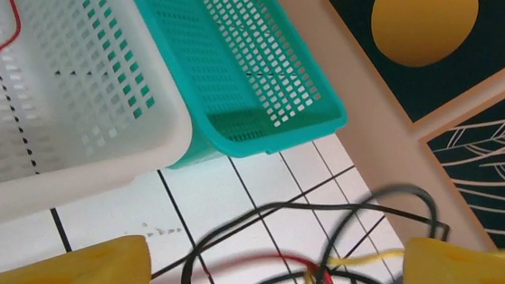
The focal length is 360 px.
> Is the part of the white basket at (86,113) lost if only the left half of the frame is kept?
no
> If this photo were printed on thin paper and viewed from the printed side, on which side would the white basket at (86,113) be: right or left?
left
